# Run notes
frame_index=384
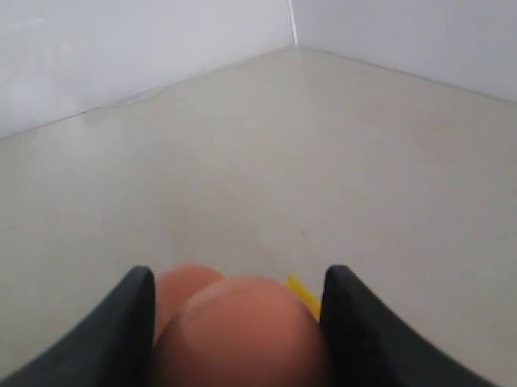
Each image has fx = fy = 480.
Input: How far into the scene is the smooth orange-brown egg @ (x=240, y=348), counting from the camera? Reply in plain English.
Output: Approximately 8.7 cm.
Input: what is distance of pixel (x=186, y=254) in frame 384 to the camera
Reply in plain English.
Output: It's roughly 32.0 cm from the lens.
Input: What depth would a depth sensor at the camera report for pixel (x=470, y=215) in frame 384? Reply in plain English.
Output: About 30.0 cm.
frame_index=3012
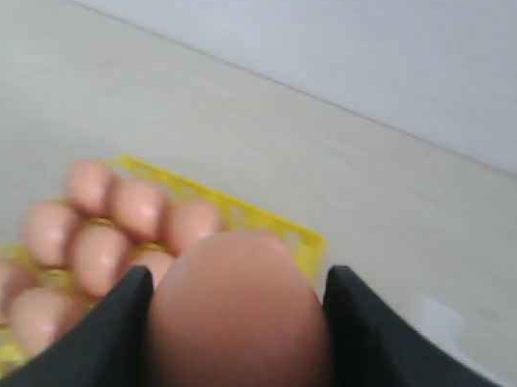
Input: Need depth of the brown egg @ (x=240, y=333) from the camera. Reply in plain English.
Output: 9.0 cm or so.
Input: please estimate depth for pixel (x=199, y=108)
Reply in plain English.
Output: Estimated at 51.2 cm.
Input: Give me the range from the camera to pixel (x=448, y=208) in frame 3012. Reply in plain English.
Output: It's roughly 39.3 cm from the lens.
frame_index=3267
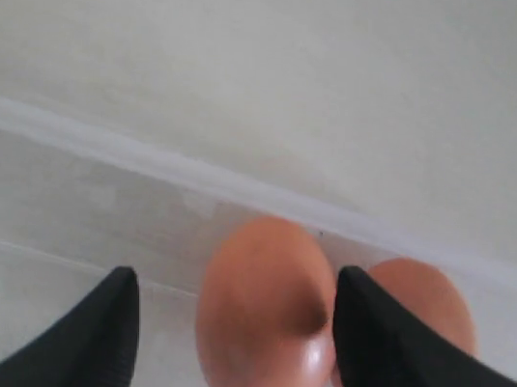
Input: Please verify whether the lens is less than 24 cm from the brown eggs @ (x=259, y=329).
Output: yes
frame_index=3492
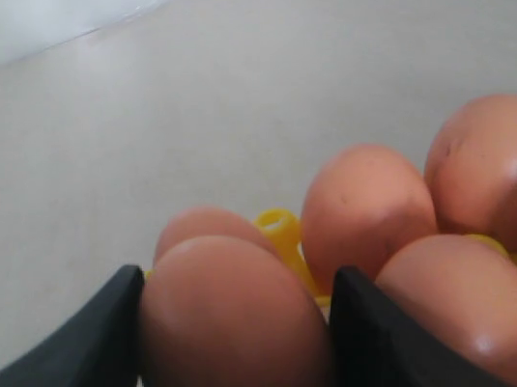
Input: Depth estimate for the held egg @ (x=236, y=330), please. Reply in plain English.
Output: 8.9 cm, roughly.
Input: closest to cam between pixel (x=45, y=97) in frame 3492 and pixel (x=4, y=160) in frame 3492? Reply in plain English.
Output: It looks like pixel (x=4, y=160) in frame 3492 is nearer.
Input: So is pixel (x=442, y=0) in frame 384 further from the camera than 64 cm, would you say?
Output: no
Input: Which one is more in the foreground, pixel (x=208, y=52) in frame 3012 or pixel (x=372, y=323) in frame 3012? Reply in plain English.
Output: Pixel (x=372, y=323) in frame 3012 sits closer.
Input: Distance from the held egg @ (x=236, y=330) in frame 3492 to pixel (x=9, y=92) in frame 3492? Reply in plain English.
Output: About 56.4 cm, straight-line.
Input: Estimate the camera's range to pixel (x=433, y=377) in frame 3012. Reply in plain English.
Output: Approximately 7.4 cm.
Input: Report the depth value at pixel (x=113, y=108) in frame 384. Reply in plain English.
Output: It's roughly 64.2 cm from the lens.
